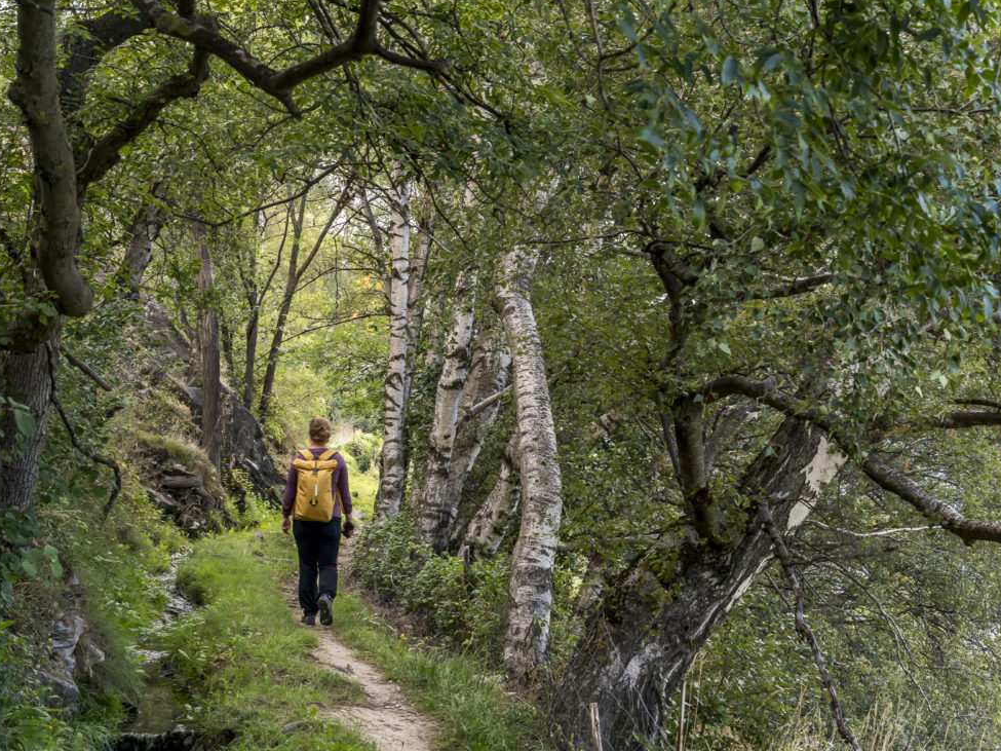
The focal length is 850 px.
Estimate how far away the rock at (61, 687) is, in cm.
630.1
